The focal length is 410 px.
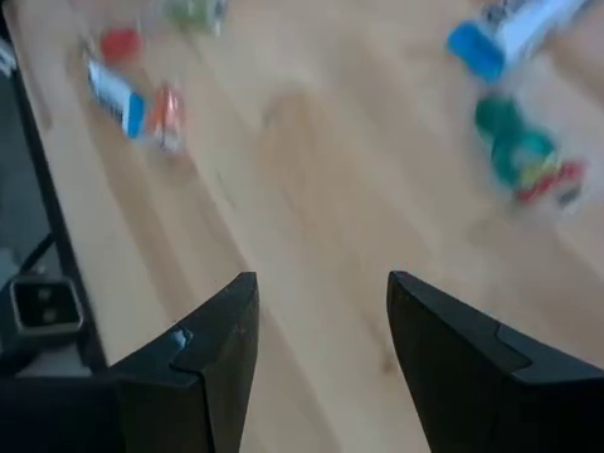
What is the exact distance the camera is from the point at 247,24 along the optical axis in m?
0.271

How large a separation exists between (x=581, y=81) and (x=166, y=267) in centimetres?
24.9

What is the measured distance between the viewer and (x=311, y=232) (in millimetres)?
223

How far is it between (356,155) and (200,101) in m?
0.129

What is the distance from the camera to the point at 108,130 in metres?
0.333

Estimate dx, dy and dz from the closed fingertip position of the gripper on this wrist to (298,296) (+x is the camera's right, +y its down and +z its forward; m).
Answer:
(-0.010, 0.020, 0.112)

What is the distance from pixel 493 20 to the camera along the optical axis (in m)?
0.180

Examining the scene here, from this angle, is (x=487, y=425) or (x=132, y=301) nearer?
(x=487, y=425)

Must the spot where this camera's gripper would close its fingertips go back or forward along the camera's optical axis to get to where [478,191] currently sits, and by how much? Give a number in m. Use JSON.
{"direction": "forward", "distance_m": 0.074}

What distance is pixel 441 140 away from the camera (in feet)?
0.640

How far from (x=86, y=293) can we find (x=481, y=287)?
0.928 feet

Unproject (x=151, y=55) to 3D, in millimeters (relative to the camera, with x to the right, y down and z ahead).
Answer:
(-119, -134, 319)

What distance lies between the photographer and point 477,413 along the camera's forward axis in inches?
2.69

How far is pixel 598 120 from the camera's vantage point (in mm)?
164

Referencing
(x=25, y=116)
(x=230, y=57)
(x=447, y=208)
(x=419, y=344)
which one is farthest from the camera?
(x=25, y=116)

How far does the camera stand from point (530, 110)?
17.7cm

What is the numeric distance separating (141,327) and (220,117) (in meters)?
0.153

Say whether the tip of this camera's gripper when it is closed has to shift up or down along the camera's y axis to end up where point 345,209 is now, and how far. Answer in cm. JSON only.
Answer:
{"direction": "up", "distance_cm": 2.7}

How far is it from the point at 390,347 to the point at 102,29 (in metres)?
0.360

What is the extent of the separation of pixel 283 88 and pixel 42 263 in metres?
0.263

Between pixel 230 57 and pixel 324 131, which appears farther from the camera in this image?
pixel 230 57

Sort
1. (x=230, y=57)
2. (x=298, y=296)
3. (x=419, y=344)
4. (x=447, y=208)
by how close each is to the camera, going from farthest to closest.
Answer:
(x=230, y=57), (x=298, y=296), (x=447, y=208), (x=419, y=344)

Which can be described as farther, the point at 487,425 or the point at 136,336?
the point at 136,336

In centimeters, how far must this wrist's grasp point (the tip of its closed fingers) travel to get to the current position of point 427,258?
9.5

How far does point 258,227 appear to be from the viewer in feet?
0.794

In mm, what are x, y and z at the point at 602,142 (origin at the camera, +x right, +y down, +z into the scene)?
(119, -33, 163)

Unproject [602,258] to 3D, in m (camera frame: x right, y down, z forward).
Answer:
(0.115, 0.012, 0.158)
